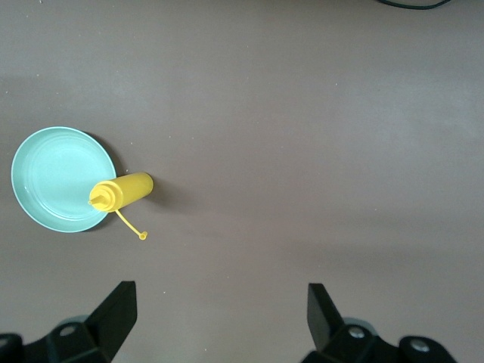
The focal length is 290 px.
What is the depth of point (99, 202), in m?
0.402
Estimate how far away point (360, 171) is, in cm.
53.9
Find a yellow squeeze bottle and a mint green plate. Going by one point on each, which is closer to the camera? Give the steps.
Yellow squeeze bottle: at (110, 196), depth ≈ 40.3 cm
Mint green plate: at (59, 162), depth ≈ 55.2 cm
Comparison: 40.3 < 55.2
Closer: yellow squeeze bottle
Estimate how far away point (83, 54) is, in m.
0.525
